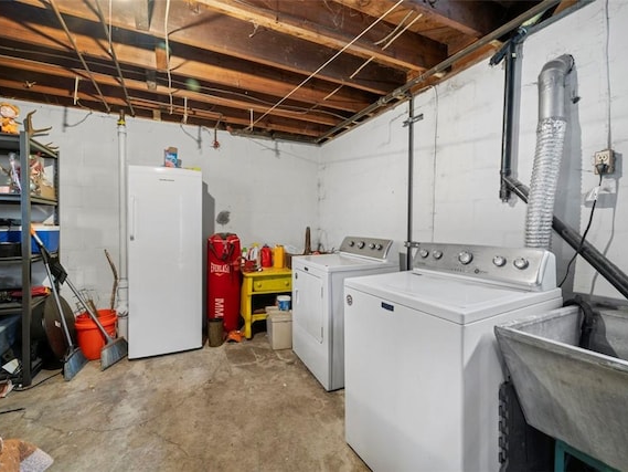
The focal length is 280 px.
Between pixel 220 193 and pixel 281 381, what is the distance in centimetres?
226

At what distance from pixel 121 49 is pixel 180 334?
2.43 metres

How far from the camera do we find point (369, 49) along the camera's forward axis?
1857mm

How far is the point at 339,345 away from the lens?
209 cm

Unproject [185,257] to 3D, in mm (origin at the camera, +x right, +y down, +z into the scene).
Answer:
(-1288, 211, 2729)

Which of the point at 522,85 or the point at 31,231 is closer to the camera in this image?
the point at 522,85

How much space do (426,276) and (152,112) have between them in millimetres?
3224

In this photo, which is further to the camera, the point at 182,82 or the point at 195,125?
the point at 195,125

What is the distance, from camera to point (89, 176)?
9.32ft

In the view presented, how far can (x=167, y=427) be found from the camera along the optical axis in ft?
5.65

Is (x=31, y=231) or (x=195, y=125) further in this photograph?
(x=195, y=125)

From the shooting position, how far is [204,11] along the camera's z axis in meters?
1.72

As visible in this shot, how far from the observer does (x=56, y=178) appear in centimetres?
270

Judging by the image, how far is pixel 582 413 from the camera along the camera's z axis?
2.76 feet

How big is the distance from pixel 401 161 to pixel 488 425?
2026 mm

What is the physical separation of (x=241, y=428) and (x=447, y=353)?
1.42m

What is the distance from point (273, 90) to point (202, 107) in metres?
0.96

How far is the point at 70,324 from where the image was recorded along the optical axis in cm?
258

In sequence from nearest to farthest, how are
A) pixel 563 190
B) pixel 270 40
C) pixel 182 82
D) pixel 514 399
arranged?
pixel 514 399
pixel 563 190
pixel 270 40
pixel 182 82

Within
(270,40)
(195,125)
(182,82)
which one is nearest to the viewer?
(270,40)

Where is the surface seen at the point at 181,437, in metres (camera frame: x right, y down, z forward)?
(-0.80, 1.22, 1.64)

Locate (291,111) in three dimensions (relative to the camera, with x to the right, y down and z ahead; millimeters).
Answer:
(-238, -1317, 2907)

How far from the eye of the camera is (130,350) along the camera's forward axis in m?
2.53
